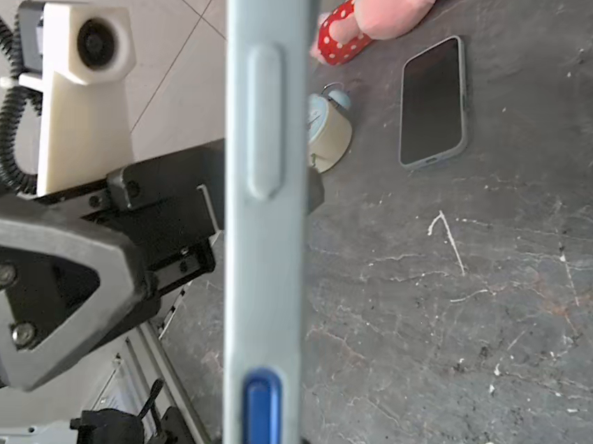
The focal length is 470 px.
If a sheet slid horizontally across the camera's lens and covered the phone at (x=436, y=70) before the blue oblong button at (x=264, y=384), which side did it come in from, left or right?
right

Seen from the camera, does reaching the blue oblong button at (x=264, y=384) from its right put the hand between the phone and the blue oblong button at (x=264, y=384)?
yes

